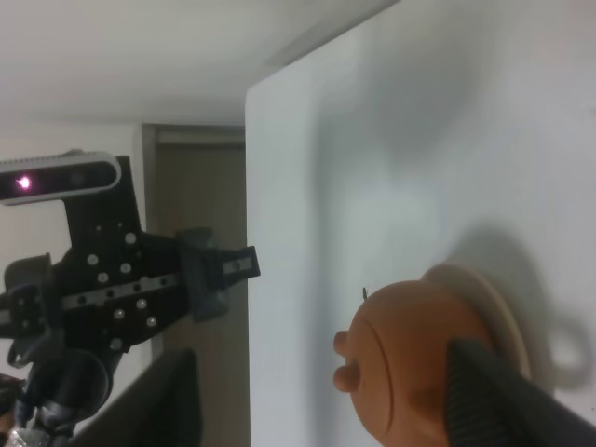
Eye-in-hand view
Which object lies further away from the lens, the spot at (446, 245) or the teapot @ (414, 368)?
spot at (446, 245)
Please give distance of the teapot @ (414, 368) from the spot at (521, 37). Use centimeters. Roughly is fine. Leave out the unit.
18
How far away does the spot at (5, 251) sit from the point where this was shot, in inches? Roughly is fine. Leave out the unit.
42
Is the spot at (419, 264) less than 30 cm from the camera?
No.
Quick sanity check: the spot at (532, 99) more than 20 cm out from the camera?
Yes.
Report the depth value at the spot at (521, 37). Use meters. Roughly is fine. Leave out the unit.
0.31
